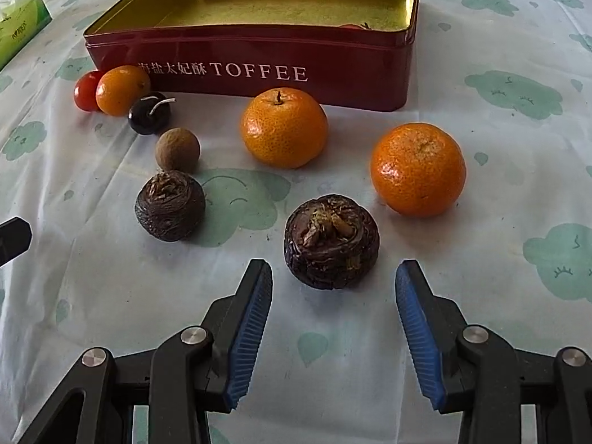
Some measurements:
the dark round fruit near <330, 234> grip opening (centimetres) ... 4
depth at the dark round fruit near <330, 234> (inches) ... 5
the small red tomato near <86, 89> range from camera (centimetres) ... 19
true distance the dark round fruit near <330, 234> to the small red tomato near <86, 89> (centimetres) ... 21
